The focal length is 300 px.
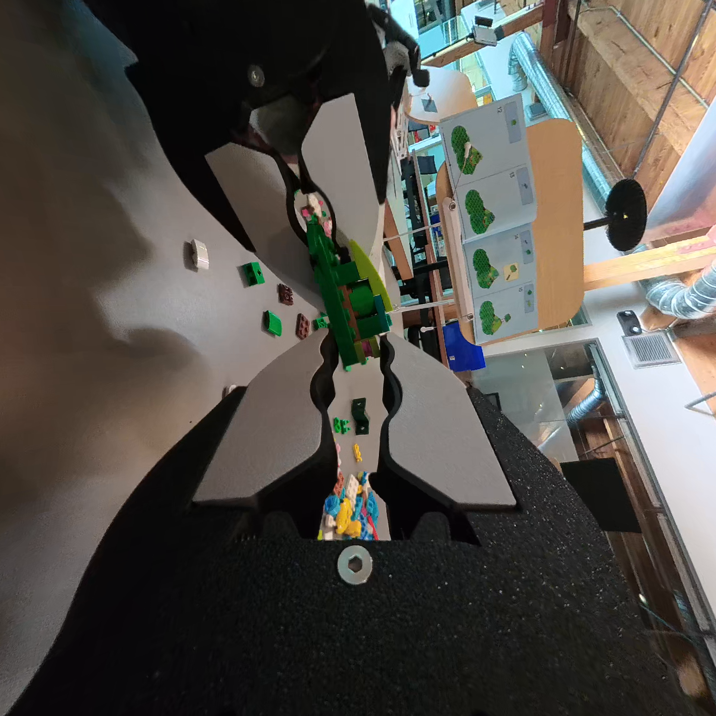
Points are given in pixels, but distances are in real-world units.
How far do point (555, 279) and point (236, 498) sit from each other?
647 mm

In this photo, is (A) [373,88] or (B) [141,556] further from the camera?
(A) [373,88]

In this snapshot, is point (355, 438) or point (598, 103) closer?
point (355, 438)

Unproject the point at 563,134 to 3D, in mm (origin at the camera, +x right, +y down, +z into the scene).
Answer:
(320, -348, 468)

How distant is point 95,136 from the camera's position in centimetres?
13.8

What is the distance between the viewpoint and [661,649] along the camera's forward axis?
8.422ft

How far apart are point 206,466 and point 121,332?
0.103 m

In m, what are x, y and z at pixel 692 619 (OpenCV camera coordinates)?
(2.870, 2.243, 2.576)

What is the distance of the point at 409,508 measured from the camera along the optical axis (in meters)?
0.071

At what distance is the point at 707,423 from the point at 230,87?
4545mm

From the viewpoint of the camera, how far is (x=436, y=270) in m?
2.304

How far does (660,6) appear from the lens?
10.450 feet

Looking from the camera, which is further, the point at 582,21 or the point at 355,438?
the point at 582,21

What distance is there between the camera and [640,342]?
11.135ft

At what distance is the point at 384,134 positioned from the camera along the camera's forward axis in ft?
0.397

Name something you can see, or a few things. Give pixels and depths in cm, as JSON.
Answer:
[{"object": "build", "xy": [337, 294], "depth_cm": 12.0}, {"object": "wooden stand", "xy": [558, 231], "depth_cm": 52.0}, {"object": "lime slope", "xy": [368, 271], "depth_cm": 12.5}]

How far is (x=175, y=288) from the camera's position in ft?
0.542

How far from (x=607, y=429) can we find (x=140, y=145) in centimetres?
475.4
